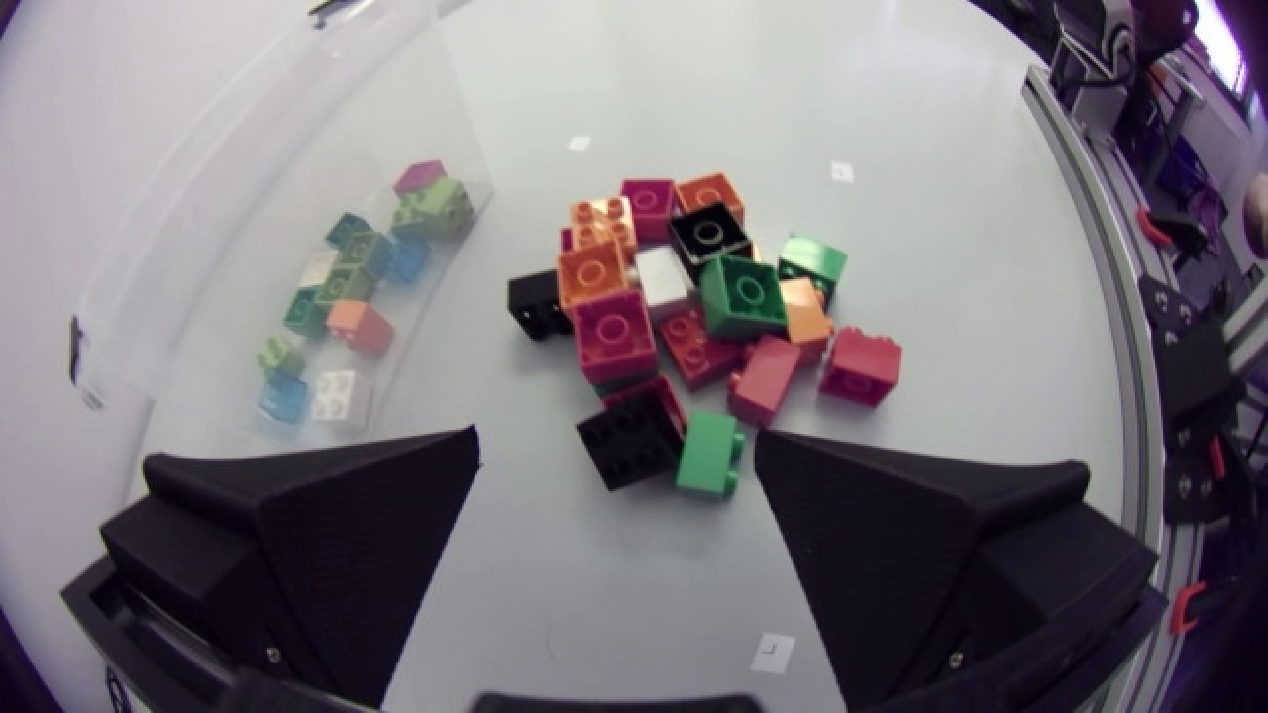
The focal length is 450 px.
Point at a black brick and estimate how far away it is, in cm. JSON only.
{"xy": [631, 442], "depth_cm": 16.8}
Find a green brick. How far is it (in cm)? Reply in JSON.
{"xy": [710, 456], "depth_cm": 16.7}
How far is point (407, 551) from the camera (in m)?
0.068
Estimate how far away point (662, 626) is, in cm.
16.3
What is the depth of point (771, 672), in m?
0.141
